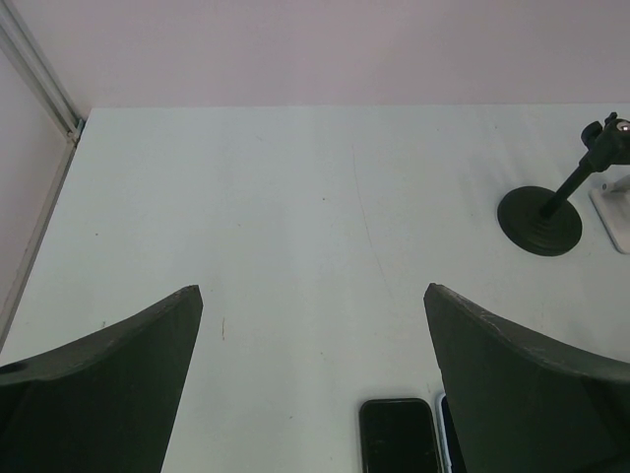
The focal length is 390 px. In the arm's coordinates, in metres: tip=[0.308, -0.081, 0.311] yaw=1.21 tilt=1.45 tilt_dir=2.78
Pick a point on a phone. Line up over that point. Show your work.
Phone: at (399, 443)
Going straight down, the gripper lands at: (308, 411)
Error right in the picture ≈ 0.092 m
Error up in the picture ≈ -0.032 m
Picture right, in the arm's axes = (cos(yaw), sin(yaw)) = (cos(1.21), sin(1.21)) = (0.353, 0.936)
Picture up, in the arm's axes = (-sin(yaw), cos(yaw)) = (-0.936, 0.353)
Move = error right × picture right + error up × picture up = 0.092 × (0.353, 0.936) + (-0.032) × (-0.936, 0.353) = (0.062, 0.075) m
New position = tip + move = (0.308, -0.081) + (0.062, 0.075) = (0.370, -0.006) m
Distance to move = √(0.062² + 0.075²) = 0.097 m
Lined up before the move (within 0.02 m)? 0.097 ≥ 0.02, so no
